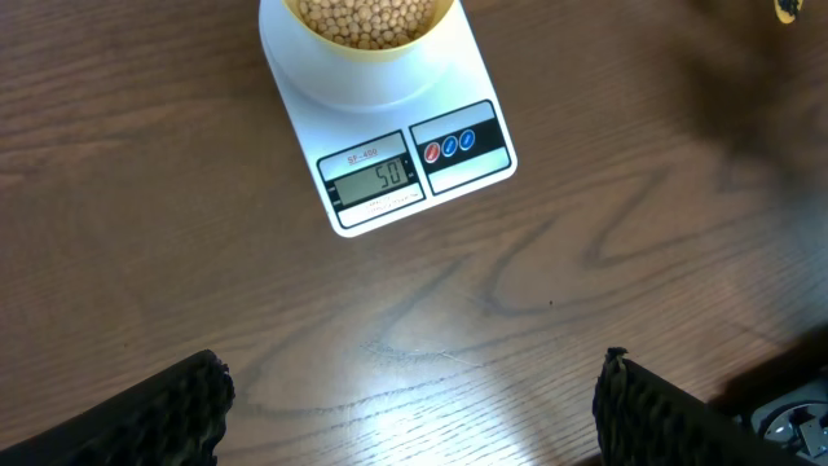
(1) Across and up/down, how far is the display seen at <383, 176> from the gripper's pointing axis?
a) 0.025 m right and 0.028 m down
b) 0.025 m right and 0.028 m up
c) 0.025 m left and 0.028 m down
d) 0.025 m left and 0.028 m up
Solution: c) 0.025 m left and 0.028 m down
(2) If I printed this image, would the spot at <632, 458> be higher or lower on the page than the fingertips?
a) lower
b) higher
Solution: a) lower
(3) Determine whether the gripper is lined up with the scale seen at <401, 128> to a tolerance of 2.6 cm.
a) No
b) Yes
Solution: b) Yes
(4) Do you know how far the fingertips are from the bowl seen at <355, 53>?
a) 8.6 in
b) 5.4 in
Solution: a) 8.6 in
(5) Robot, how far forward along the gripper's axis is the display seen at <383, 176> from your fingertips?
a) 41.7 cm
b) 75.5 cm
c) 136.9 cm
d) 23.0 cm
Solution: d) 23.0 cm
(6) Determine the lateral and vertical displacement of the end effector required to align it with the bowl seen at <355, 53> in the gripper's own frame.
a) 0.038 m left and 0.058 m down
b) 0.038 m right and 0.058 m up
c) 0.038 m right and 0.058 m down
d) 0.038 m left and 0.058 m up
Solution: d) 0.038 m left and 0.058 m up
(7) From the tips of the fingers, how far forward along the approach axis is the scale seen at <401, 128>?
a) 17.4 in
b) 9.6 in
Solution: b) 9.6 in
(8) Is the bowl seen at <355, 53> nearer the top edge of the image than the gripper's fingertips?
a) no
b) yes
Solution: b) yes
